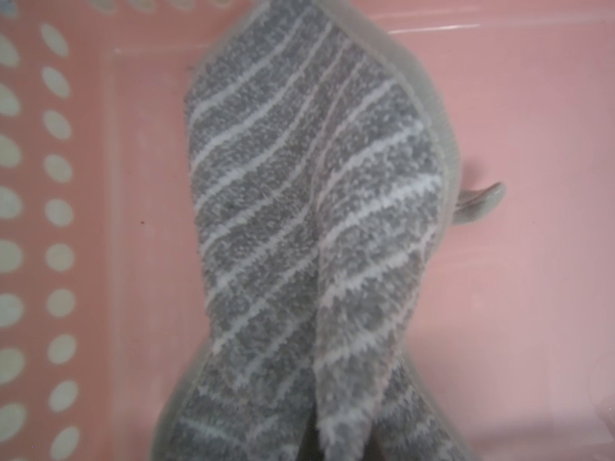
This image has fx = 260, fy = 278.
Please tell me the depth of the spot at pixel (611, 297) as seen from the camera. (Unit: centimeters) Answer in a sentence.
The spot at pixel (611, 297) lies at roughly 9.2 cm from the camera.
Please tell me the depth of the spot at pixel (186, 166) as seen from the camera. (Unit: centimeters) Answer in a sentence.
The spot at pixel (186, 166) lies at roughly 11.0 cm from the camera.
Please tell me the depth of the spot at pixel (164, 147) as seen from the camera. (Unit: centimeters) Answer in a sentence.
The spot at pixel (164, 147) lies at roughly 11.3 cm from the camera.
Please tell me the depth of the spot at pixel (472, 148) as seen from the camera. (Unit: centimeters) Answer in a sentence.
The spot at pixel (472, 148) lies at roughly 10.3 cm from the camera.
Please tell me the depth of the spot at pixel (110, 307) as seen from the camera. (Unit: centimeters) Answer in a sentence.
The spot at pixel (110, 307) lies at roughly 11.2 cm from the camera.
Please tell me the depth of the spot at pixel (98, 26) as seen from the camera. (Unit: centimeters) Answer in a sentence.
The spot at pixel (98, 26) lies at roughly 10.7 cm from the camera.
